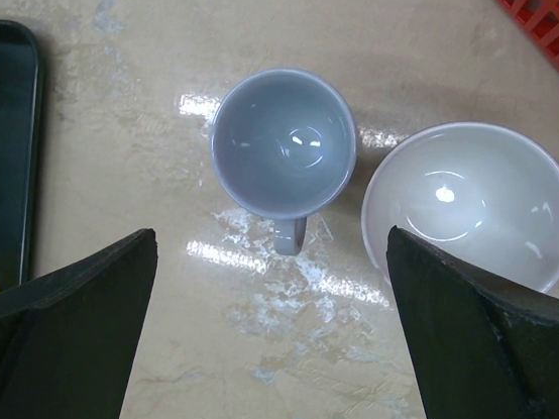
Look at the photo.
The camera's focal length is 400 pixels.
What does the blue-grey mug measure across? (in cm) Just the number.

8.3

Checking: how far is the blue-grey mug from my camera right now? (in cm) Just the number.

29.6

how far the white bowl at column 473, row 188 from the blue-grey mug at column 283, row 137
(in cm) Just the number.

14.1

